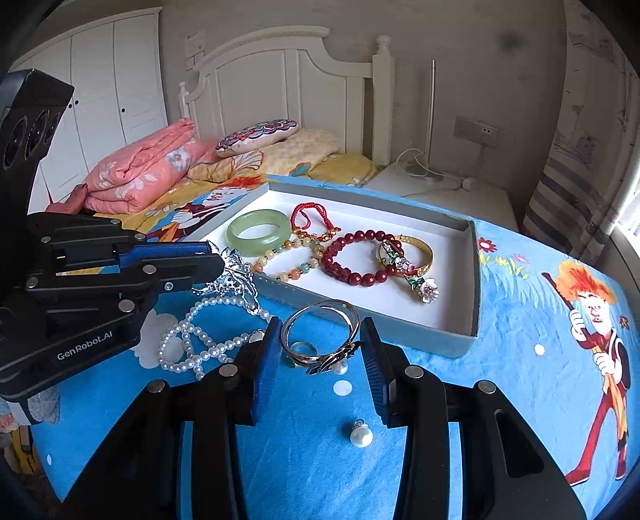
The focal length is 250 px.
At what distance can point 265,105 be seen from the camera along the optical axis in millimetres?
1079

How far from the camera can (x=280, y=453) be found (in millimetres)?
119

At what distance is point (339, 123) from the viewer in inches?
37.76

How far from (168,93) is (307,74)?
4.803ft

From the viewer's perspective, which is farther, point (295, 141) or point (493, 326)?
point (295, 141)

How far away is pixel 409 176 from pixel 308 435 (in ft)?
2.801

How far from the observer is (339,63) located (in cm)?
77.3

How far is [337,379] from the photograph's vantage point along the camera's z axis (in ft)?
0.521

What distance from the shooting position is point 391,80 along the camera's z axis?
28.80 inches

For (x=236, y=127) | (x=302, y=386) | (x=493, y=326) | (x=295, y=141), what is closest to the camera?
(x=302, y=386)

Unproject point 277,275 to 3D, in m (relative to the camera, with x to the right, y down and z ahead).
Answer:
(-0.043, 0.010, 0.235)

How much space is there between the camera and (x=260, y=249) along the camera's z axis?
25.2cm

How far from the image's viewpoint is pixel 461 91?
64.4cm

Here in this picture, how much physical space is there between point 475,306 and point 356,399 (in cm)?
11.3

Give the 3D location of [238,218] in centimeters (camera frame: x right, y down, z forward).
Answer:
(-10.2, -5.7, 28.7)

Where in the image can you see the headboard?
(280,76)

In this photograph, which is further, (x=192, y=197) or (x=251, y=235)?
(x=192, y=197)

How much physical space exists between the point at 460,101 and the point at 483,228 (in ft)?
2.439
